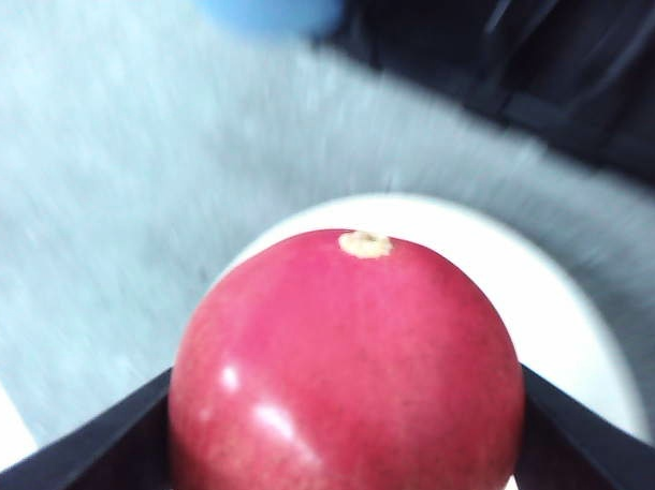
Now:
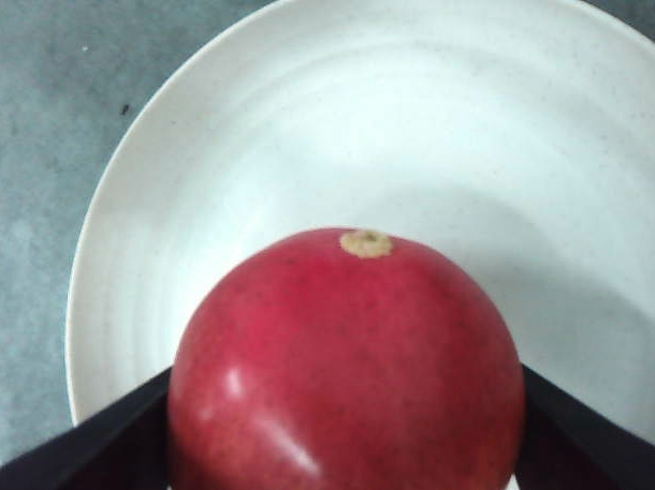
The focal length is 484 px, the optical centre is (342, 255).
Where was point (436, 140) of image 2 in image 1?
hidden
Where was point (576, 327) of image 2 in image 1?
hidden
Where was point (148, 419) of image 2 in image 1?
on the gripper
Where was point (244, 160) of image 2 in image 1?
hidden
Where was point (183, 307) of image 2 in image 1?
hidden
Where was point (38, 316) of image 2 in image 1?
hidden
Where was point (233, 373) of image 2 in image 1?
moved
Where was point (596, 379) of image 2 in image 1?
hidden
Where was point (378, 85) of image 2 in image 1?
hidden
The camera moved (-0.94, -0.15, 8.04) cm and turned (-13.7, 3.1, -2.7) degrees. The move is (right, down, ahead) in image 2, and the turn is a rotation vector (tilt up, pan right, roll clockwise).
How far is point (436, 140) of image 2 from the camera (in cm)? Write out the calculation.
Match in image 1: hidden, so can't triangulate
Depth ~ 14.9 cm
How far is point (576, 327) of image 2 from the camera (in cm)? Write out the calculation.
Match in image 1: hidden, so can't triangulate
Depth ~ 13.3 cm
